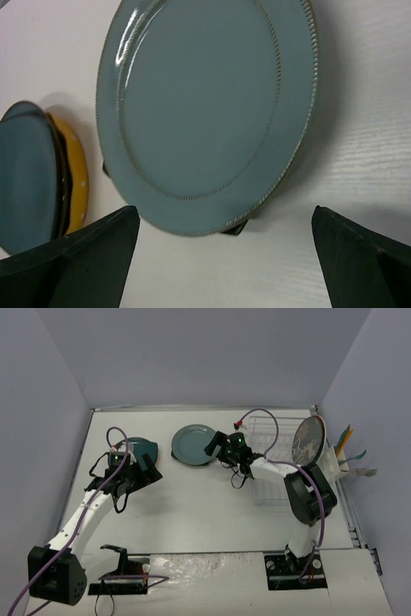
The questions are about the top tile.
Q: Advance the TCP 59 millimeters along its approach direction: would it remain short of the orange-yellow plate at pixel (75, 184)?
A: yep
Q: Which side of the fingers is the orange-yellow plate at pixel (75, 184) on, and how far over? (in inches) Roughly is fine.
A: 7 inches left
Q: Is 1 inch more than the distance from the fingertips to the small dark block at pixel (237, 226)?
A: nope
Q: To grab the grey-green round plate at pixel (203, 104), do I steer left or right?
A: left
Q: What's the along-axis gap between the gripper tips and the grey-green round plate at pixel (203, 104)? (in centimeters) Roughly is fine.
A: roughly 11 centimeters
